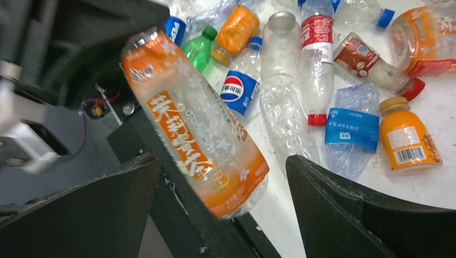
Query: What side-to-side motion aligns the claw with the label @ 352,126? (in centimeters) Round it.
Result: right by 22
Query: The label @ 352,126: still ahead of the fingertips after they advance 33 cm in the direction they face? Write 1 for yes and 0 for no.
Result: 0
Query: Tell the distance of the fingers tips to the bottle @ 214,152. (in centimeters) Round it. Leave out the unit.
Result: 6
